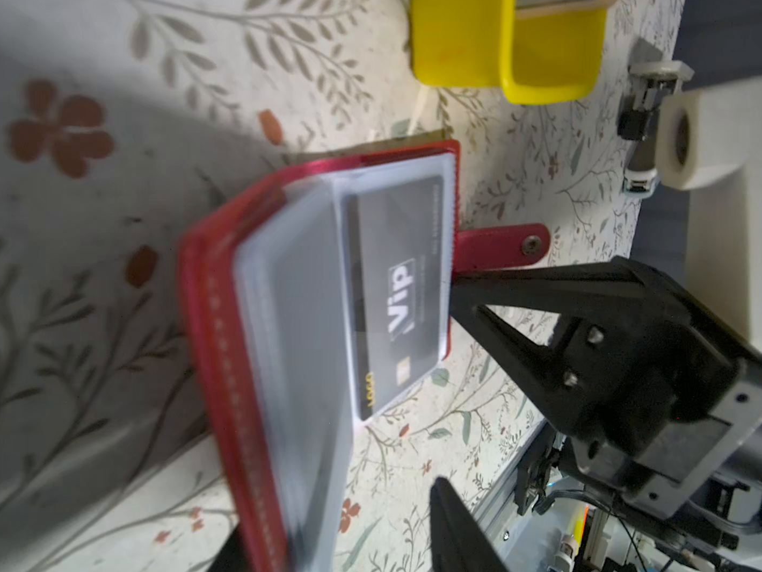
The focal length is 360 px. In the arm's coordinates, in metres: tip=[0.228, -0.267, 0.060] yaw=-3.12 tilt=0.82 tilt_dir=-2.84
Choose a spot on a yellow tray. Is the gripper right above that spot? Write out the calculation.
Yellow tray: pixel (463, 44)
Going straight down, the gripper lands at: (266, 427)
Gap right in the image ~ 0.060 m
Gap up in the image ~ 0.115 m
Image right, in the arm's axes = (cos(yaw), sin(yaw)) = (cos(-3.12), sin(-3.12)) = (-1.000, -0.022)
Image up, in the arm's axes = (-sin(yaw), cos(yaw)) = (0.022, -1.000)
Move = gap right * image right + gap up * image up = 0.060 * (-1.000, -0.022) + 0.115 * (0.022, -1.000) = (-0.057, -0.116) m
New position = tip + move = (0.228, -0.267) + (-0.057, -0.116) = (0.171, -0.383) m
Length of the move = sqrt((-0.057)**2 + (-0.116)**2) = 0.129 m
Lined up (within 0.02 m)? 0.129 >= 0.02, so no
